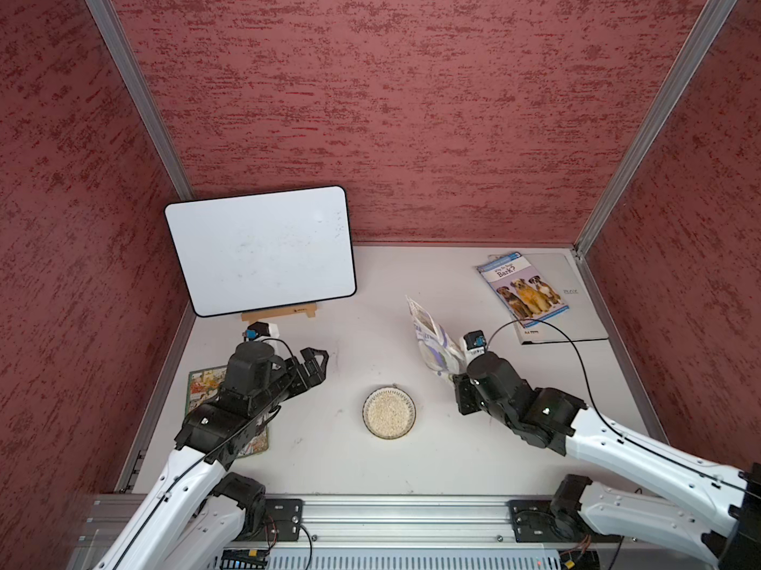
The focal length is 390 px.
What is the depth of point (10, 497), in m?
0.594
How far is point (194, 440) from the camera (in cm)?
51.2
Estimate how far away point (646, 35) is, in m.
0.814
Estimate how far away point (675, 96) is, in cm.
88.2
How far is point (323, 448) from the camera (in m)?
0.844
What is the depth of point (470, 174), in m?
1.068
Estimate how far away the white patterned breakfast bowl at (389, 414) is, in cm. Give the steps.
Physical span ≈ 11.4 cm
Endpoints: (375, 390), (403, 437)
Span in pixels = √((403 - 375)² + (437 - 390)²) = 55 px
Depth = focal length · physical span / span in pixels = 390 · 11.4 / 55 = 80.8 cm
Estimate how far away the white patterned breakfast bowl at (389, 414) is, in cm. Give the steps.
Physical span ≈ 11.7 cm
Endpoints: (366, 427), (412, 400)
Span in pixels = √((412 - 366)² + (427 - 400)²) = 53 px
Depth = focal length · physical span / span in pixels = 390 · 11.7 / 53 = 86.1 cm
